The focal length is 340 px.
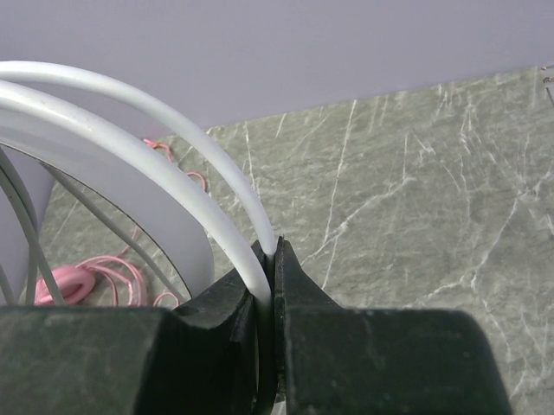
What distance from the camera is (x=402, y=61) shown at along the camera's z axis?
61.3cm

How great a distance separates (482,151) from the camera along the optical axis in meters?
0.58

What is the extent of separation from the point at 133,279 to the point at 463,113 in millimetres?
713

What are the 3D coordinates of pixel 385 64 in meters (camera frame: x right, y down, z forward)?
(0.187, -0.259, 0.620)

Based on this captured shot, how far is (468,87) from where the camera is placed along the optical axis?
633mm

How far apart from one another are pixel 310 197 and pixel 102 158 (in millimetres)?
554

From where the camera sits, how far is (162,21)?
1.778 feet

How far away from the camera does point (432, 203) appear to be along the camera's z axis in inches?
22.49

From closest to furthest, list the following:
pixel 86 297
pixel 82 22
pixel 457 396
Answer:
pixel 457 396 < pixel 82 22 < pixel 86 297

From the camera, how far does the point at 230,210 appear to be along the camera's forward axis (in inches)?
26.89

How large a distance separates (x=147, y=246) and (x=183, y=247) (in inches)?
25.38

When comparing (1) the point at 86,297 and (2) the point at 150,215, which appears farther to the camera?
(1) the point at 86,297

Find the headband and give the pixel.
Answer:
(130,138)

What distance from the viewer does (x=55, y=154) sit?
9.6cm

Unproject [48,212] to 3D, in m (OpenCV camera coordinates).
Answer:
(-0.587, 0.016, 0.842)

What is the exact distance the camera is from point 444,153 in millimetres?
598

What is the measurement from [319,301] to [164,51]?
0.63m

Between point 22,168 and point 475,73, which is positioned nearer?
point 475,73
